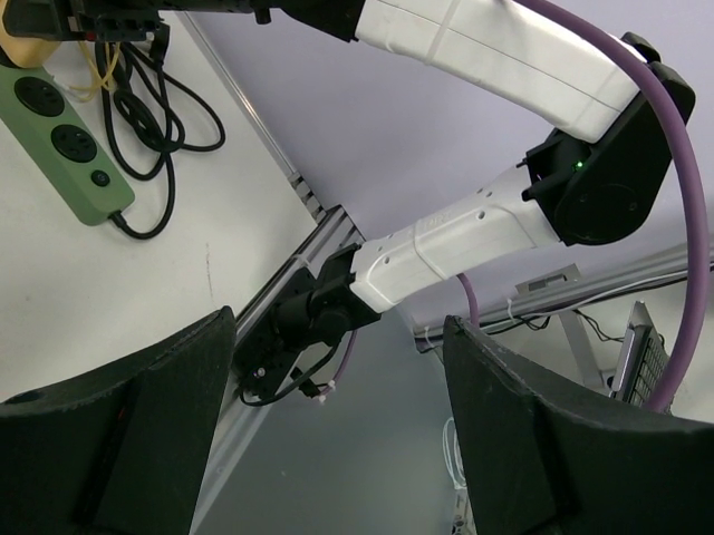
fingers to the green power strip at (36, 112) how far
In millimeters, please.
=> 374 mm
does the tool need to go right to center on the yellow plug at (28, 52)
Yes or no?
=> no
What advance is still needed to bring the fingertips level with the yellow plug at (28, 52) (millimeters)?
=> 282 mm
